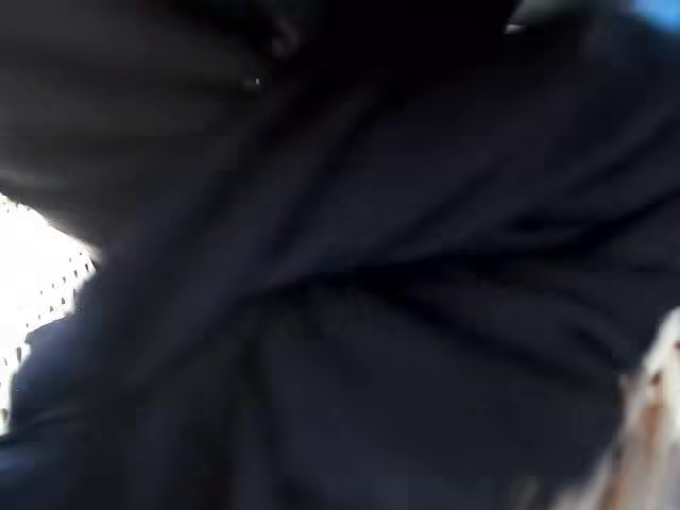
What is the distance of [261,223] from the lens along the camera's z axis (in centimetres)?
8.5

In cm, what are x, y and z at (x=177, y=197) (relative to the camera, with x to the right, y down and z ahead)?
(-3.8, -1.9, 8.7)

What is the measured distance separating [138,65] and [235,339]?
70mm

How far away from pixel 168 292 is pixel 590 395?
120mm

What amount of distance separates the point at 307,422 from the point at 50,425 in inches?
2.59

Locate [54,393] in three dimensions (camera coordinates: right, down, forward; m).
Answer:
(-0.071, 0.032, 0.088)

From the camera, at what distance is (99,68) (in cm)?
7.7

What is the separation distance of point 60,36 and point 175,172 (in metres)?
0.035

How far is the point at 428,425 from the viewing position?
81 mm

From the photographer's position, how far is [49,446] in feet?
0.264

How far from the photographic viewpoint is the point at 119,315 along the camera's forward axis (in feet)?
0.298

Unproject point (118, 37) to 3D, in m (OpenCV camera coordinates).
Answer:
(-0.045, -0.051, 0.074)

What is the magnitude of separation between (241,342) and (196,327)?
1.3 cm

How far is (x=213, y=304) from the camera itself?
8.9cm

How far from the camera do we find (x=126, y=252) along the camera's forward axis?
91 millimetres

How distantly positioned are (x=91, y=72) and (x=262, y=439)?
0.311 feet

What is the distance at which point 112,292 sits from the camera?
3.57 inches

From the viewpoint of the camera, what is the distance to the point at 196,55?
0.264 feet
